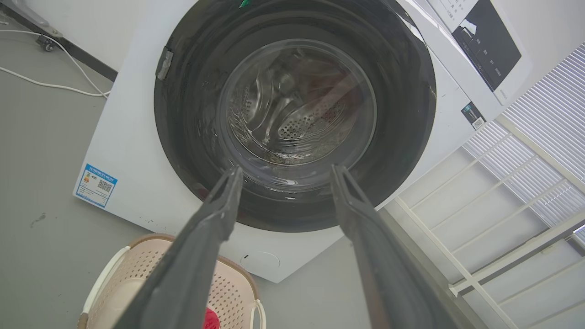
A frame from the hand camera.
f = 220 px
If I'm looking through this camera, how far away is point (395, 33)?
a: 3.2 in
b: 13.0 in
c: 6.5 in
d: 1.6 in
b
Depth check: which is nearer the camera, point (228, 302) or point (295, 70)?
a: point (295, 70)
b: point (228, 302)
a
Which of point (401, 173) and point (178, 97) is at the front, depth-wise?
a: point (178, 97)
b: point (401, 173)
a
does the camera sit more than 17 in from point (295, 248)
a: Yes
b: No
a
Let me know the depth of point (252, 168).
a: 7.0 in
b: 20.1 in
c: 11.8 in
b
